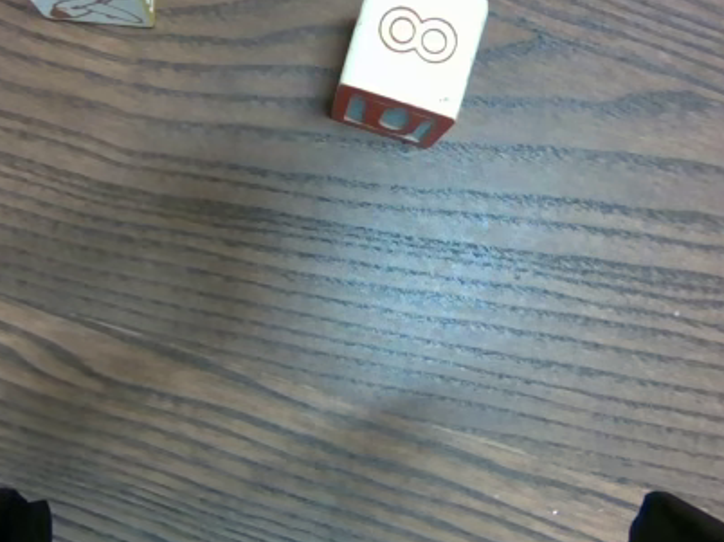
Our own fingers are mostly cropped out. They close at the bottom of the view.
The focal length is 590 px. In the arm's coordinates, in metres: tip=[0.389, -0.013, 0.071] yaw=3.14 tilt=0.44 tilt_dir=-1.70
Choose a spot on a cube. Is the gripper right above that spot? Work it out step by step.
Cube: pixel (416, 35)
Going straight down, the gripper lands at: (297, 429)
Error right in the picture ≈ 0.027 m
Error up in the picture ≈ 0.100 m
Picture right, in the arm's axes = (cos(yaw), sin(yaw)) = (cos(3.14), sin(3.14)) = (-1.000, 0.002)
Picture up, in the arm's axes = (-sin(yaw), cos(yaw)) = (-0.002, -1.000)
Move = error right × picture right + error up × picture up = 0.027 × (-1.000, 0.002) + 0.100 × (-0.002, -1.000) = (-0.027, -0.100) m
Target = tip + move = (0.389, -0.013) + (-0.027, -0.100) = (0.362, -0.113) m
Distance to move = √((-0.027)² + (-0.100)²) = 0.104 m
Lined up (within 0.02 m)? 0.104 ≥ 0.02, so no
